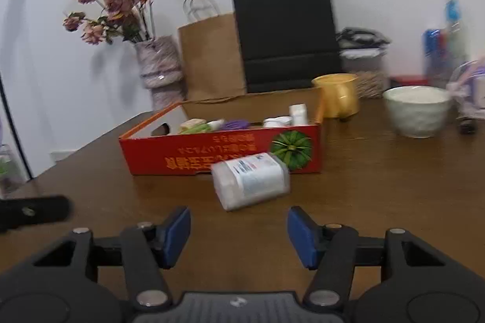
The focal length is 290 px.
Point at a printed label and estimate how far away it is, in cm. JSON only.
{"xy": [250, 180], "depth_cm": 33.8}
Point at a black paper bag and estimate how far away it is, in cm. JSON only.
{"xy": [285, 33], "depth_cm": 68.3}
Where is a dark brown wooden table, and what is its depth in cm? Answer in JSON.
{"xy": [415, 213], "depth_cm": 26.8}
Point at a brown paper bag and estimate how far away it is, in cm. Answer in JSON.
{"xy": [211, 56], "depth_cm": 81.6}
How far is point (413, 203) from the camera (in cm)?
28.6
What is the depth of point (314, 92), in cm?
56.9
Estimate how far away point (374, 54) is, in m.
0.624
